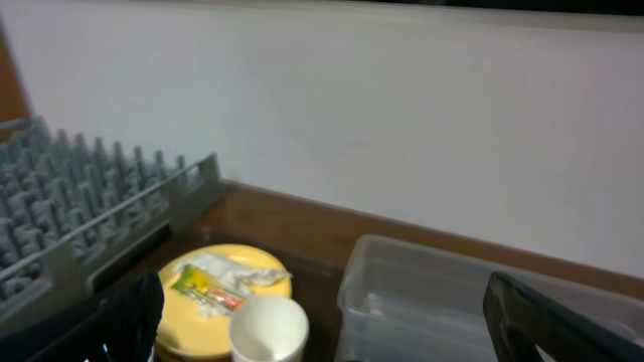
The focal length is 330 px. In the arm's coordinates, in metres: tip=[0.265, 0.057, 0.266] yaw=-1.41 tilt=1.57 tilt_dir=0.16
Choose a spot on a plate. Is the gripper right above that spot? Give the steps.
Plate: at (193, 332)
Spot straight below the gripper: below the image
Error right in the image ≈ -0.144 m
Error up in the image ≈ 0.205 m
Image right, in the arm's axes = (cos(yaw), sin(yaw)) = (cos(-1.41), sin(-1.41)) = (0.160, -0.987)
Image up, in the arm's axes = (-sin(yaw), cos(yaw)) = (0.987, 0.160)
Move = error right × image right + error up × image up = -0.144 × (0.160, -0.987) + 0.205 × (0.987, 0.160) = (0.179, 0.175) m
New position = tip + move = (0.265, 0.057) + (0.179, 0.175) = (0.444, 0.232) m
Length of the move = √(0.179² + 0.175²) = 0.250 m
Lined up (within 0.02 m)? 0.250 ≥ 0.02, so no
